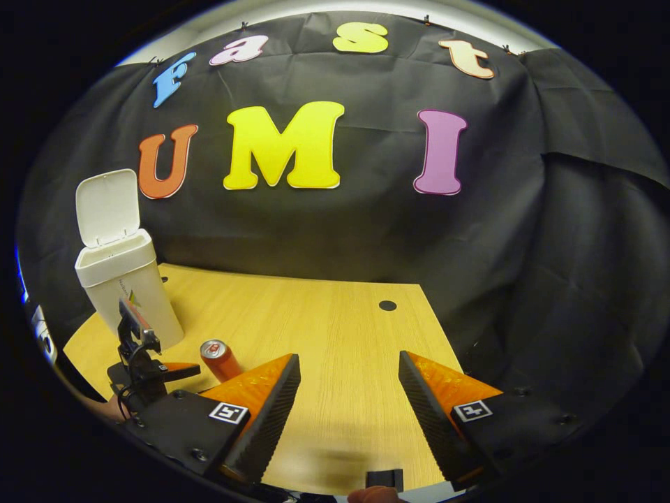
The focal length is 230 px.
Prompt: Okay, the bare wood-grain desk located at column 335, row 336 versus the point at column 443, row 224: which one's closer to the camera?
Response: That would be the bare wood-grain desk located at column 335, row 336.

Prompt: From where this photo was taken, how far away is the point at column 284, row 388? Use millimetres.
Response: That's 101 millimetres.

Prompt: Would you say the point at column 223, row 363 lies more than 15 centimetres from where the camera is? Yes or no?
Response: Yes

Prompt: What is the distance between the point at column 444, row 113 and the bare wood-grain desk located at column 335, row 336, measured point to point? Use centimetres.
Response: Roughly 76.1 centimetres.

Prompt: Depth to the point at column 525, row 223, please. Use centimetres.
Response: The depth is 56.2 centimetres.

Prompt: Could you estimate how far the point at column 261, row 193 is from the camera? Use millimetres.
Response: The depth is 605 millimetres.

